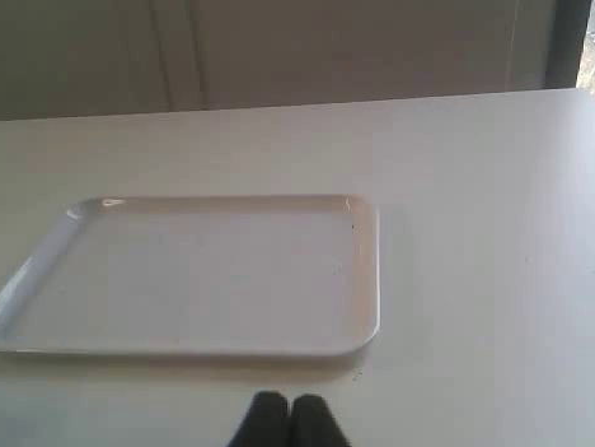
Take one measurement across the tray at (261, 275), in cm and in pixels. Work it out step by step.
True span ≈ 26.9 cm
Edge pixels: (13, 275), (378, 275)
Apparent span = 378 - 13 = 365 px
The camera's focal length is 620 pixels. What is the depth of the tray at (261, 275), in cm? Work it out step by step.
Distance from the camera = focal length · true span / apparent span = 620 · 26.9 / 365 = 45.7 cm
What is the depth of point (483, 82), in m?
0.741
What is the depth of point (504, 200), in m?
0.507
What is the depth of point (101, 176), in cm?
61.8
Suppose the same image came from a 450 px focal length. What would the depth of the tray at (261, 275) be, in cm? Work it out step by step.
Distance from the camera = focal length · true span / apparent span = 450 · 26.9 / 365 = 33.2 cm
